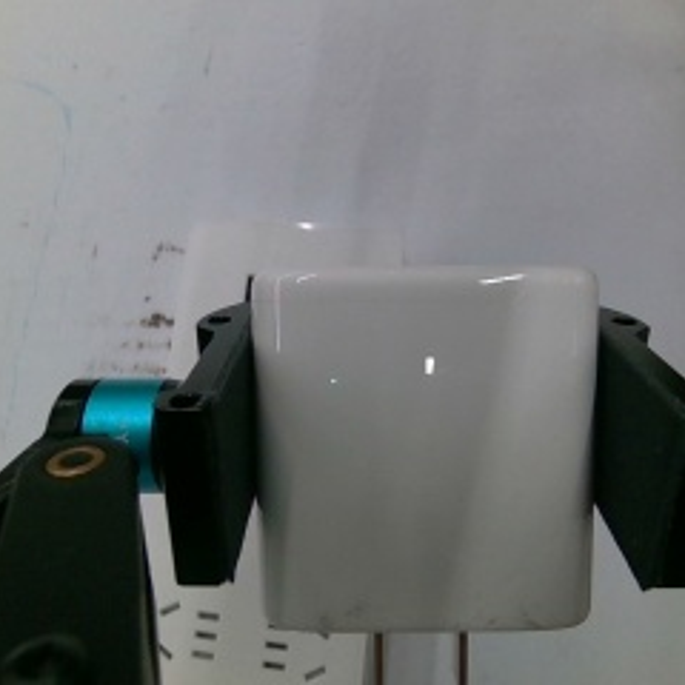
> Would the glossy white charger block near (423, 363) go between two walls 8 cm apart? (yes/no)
yes
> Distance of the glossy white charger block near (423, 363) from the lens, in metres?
approx. 0.074 m
